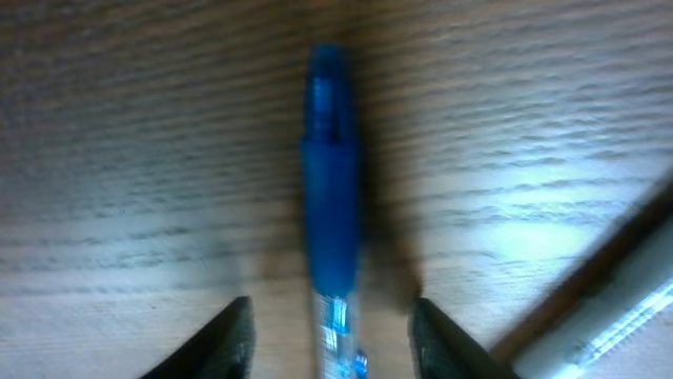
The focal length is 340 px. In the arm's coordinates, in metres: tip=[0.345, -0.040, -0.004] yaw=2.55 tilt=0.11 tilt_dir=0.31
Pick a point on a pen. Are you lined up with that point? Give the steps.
Pen: pixel (331, 212)
Going straight down, the gripper lands at: (332, 313)
Gap right in the image ≈ 0.000 m
Gap up in the image ≈ 0.036 m
Image right, in the arm's axes = (cos(yaw), sin(yaw)) = (cos(2.55), sin(2.55)) = (-0.830, 0.558)
Image up, in the arm's axes = (-sin(yaw), cos(yaw)) = (-0.558, -0.830)
Move = gap right × image right + gap up × image up = 0.000 × (-0.830, 0.558) + 0.036 × (-0.558, -0.830) = (-0.020, -0.030) m
Goal = tip + move = (0.345, -0.040) + (-0.020, -0.030) = (0.325, -0.070) m
Distance to move = √((-0.020)² + (-0.030)²) = 0.036 m
Lined up (within 0.02 m)? 0.036 ≥ 0.02, so no
